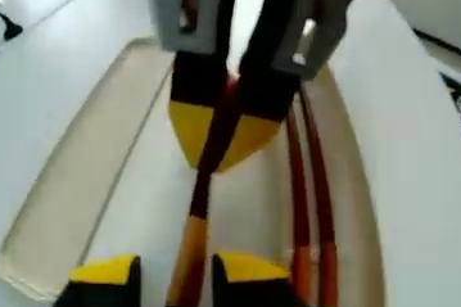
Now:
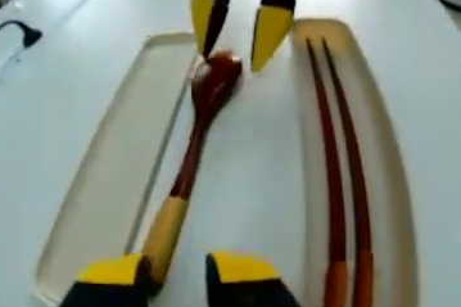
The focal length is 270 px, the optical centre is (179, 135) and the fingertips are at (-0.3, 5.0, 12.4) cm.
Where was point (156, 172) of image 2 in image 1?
[125, 165]
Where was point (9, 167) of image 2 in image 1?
out of view
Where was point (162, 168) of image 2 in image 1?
[132, 161]
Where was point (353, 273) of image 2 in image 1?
[317, 262]
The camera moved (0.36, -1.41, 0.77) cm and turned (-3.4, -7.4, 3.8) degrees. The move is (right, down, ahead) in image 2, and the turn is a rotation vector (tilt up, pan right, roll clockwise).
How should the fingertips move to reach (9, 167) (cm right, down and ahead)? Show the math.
Same point in image 1: out of view, so can't triangulate
Depth ≈ 20.4 cm
Right of the camera ≈ -15.1 cm
Down from the camera ≈ 2.8 cm
From the fingertips = (right, down, depth) - fingertips = (-15.1, 2.8, 20.4) - (-0.3, 5.0, 12.4) = (-14.8, -2.2, 8.0) cm
Between the fingers? no
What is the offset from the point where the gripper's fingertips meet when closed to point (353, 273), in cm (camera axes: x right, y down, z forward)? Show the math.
Same point in image 1: (317, 262)
Lens distortion: too large to triangulate
Depth ≈ 9.7 cm
Right of the camera ≈ 8.3 cm
Down from the camera ≈ 6.6 cm
From the fingertips = (right, down, depth) - fingertips = (8.3, 6.6, 9.7) - (-0.3, 5.0, 12.4) = (8.6, 1.6, -2.7) cm
Between the fingers? no
